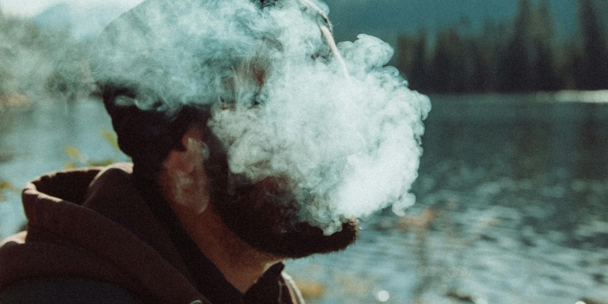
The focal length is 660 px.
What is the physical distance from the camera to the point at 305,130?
2.19m

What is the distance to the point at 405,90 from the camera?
2.92 metres

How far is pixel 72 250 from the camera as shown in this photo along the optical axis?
5.12 feet

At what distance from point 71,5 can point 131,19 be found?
83.7 inches

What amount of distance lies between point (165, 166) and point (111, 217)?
0.28 metres

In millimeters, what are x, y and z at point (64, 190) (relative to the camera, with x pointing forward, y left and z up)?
(2048, 758, -124)

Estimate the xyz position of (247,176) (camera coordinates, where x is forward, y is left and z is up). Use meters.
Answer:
(1.96, 0.17, -0.07)

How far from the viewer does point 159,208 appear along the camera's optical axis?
6.50 ft

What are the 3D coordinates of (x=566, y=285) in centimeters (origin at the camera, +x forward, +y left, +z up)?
(1627, -629, -319)

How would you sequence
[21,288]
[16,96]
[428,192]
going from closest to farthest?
[21,288] → [16,96] → [428,192]

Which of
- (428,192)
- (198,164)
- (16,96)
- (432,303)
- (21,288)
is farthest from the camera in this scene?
(428,192)

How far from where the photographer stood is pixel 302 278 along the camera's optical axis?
1484 cm

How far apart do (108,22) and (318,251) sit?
0.99 meters

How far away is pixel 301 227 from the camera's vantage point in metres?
1.96

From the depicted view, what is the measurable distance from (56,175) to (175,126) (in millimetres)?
418

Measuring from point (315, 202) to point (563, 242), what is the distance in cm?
2065

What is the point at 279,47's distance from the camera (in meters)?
2.03

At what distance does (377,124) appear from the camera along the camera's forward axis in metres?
2.68

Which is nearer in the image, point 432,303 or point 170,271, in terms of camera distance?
point 170,271

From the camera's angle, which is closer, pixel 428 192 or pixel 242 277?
pixel 242 277

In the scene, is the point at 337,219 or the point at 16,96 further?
the point at 16,96

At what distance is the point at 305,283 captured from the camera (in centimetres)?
1420

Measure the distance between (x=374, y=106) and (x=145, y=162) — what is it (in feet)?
3.55
